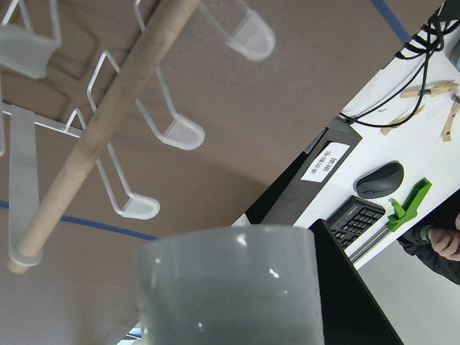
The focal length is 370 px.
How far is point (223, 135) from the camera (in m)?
0.446
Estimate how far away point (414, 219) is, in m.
1.005
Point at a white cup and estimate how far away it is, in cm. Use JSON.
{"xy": [230, 298], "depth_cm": 11.2}
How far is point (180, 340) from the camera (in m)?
0.115
